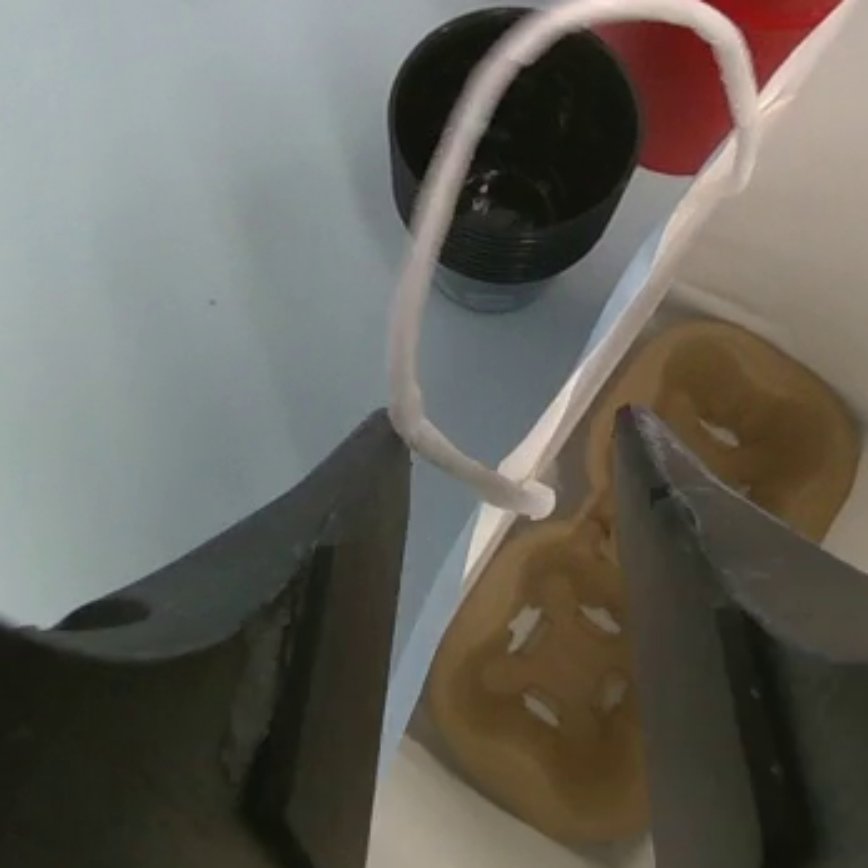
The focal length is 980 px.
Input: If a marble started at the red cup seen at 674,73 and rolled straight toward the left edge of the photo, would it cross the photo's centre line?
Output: Yes
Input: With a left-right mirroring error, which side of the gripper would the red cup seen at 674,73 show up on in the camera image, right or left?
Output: Left
